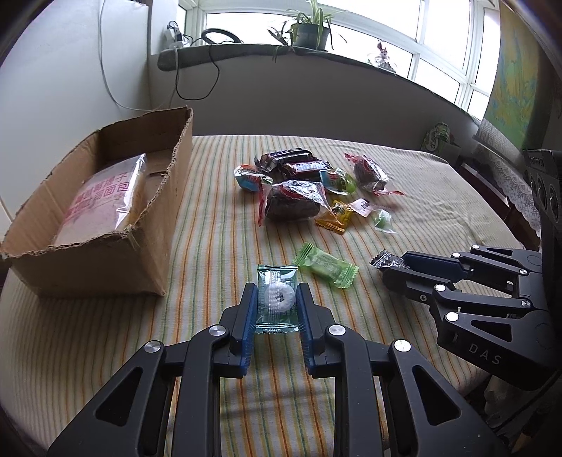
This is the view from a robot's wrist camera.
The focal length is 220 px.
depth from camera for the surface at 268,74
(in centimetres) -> About 55.6 centimetres.
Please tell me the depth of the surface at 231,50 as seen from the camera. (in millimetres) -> 481 millimetres from the camera.
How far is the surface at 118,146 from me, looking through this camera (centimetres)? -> It's 25.3 centimetres away.
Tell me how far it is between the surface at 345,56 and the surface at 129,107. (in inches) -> My estimate is 27.6 inches.
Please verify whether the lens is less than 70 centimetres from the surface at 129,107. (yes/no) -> yes
